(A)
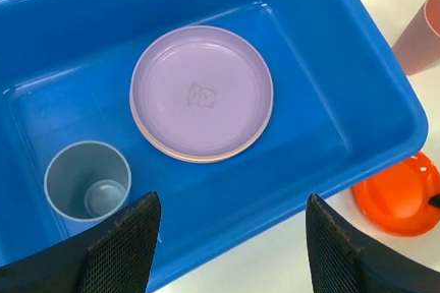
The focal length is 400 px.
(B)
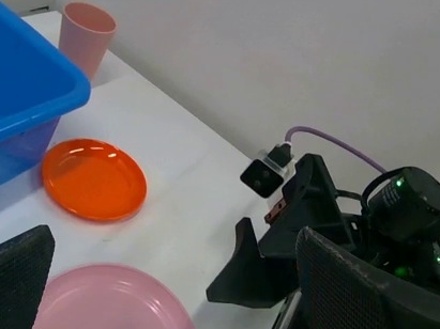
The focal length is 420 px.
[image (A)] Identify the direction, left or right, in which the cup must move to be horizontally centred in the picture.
Right.

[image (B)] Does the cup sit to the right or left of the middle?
Left.

